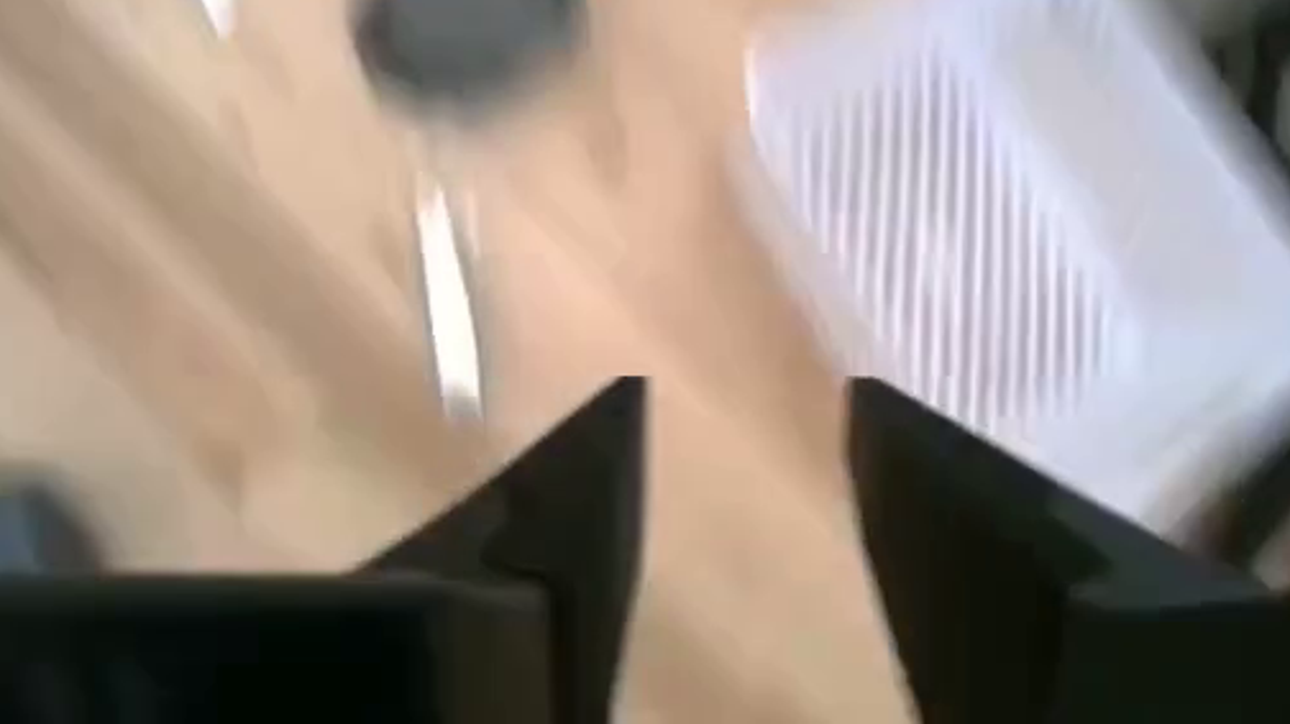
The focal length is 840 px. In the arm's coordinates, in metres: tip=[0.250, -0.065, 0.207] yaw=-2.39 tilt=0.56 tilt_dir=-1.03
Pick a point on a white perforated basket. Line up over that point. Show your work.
White perforated basket: at (1045, 249)
Going straight down, the gripper lands at: (625, 420)
Gap right in the image ≈ 0.174 m
Gap up in the image ≈ 0.070 m
Image right, in the arm's axes = (cos(yaw), sin(yaw)) = (cos(-2.39), sin(-2.39)) = (-0.731, -0.683)
Image up, in the arm's axes = (-sin(yaw), cos(yaw)) = (0.683, -0.731)
Move = gap right × image right + gap up × image up = 0.174 × (-0.731, -0.683) + 0.070 × (0.683, -0.731) = (-0.079, -0.170) m
New position = tip + move = (0.250, -0.065) + (-0.079, -0.170) = (0.171, -0.235) m
Length of the move = √((-0.079)² + (-0.170)²) = 0.187 m
Lined up to begin with (within 0.02 m)? 0.187 ≥ 0.02, so no
